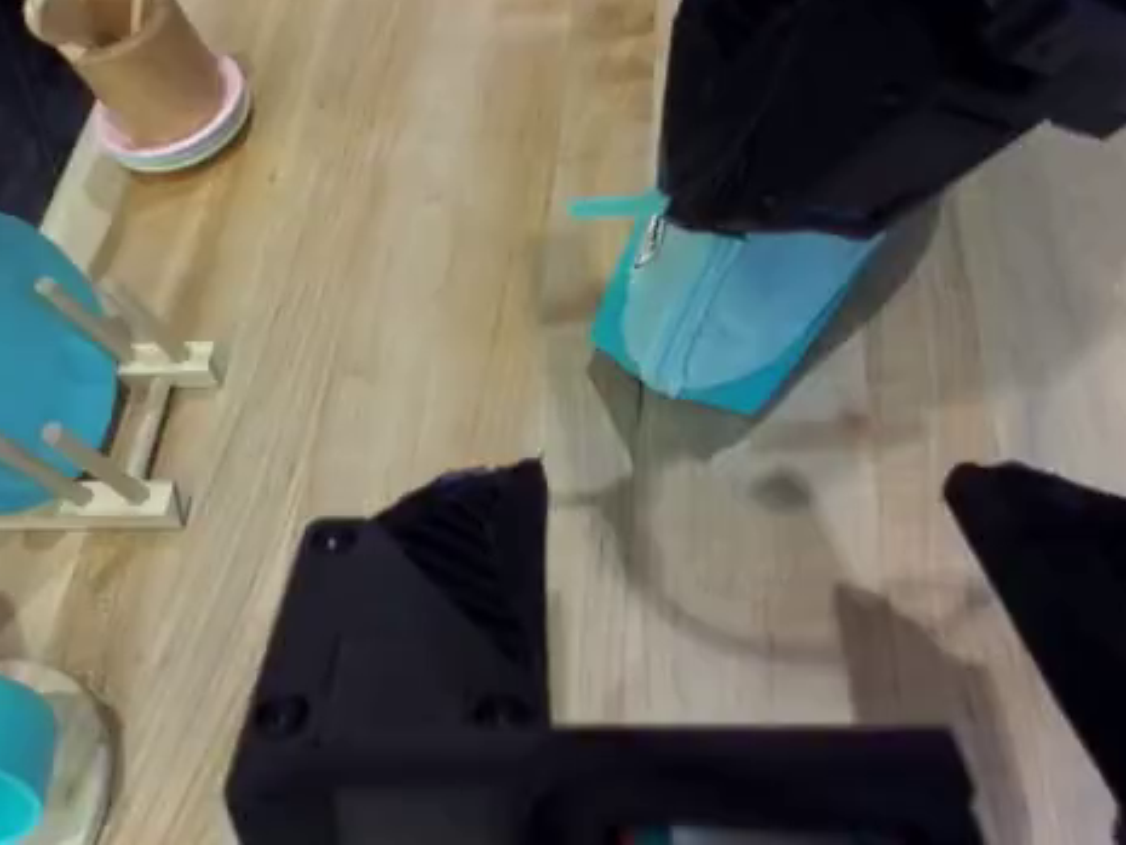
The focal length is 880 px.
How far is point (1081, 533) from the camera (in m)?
0.137
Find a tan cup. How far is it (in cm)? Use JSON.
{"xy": [151, 73], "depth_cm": 41.7}
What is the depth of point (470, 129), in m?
0.450
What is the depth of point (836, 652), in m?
0.307
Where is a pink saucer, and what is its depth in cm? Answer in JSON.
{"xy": [134, 156], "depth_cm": 44.4}
